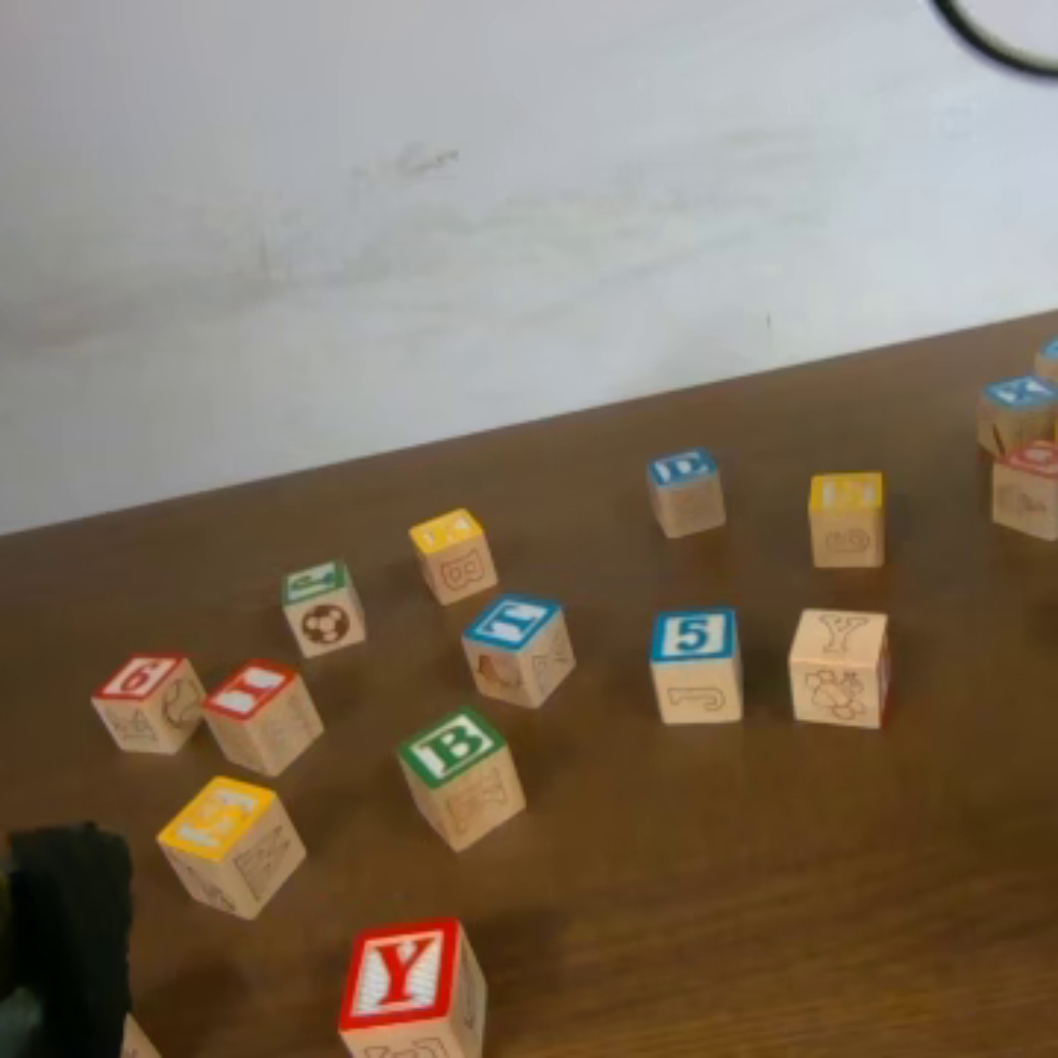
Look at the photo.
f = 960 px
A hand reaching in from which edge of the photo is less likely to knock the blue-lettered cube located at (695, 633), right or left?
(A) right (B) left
(B) left
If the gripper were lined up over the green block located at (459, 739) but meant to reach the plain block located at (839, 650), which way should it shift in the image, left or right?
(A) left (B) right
(B) right
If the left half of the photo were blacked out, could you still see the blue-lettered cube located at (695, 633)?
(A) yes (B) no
(A) yes
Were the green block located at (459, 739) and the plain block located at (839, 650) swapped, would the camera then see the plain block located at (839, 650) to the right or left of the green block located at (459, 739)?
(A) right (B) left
(B) left
